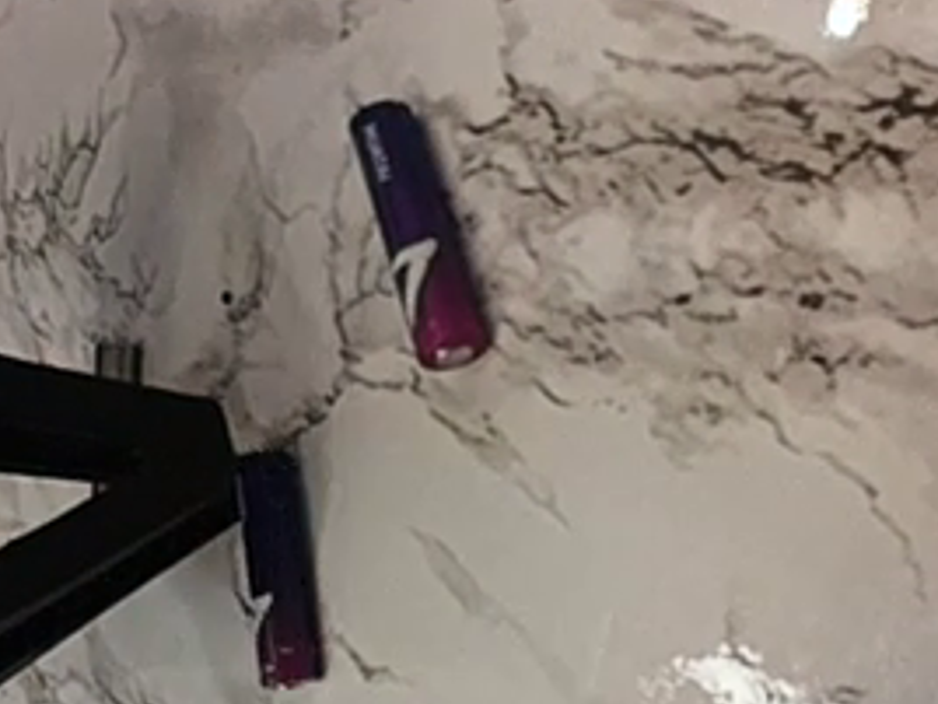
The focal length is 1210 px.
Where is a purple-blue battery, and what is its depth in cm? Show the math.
Pixel: (271, 481)
Endpoints: (265, 452), (292, 685)
Size in the image = √((292 − 265)² + (685 − 452)²) = 235 px
Real size ≈ 4.4 cm
Distance from the camera = focal length × real size ÷ size in the image = 1210 × 4.4 ÷ 235 = 22.7 cm
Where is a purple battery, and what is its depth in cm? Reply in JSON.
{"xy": [418, 225], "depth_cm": 17.4}
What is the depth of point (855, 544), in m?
0.118
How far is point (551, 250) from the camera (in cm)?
16.0
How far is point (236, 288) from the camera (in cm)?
24.1
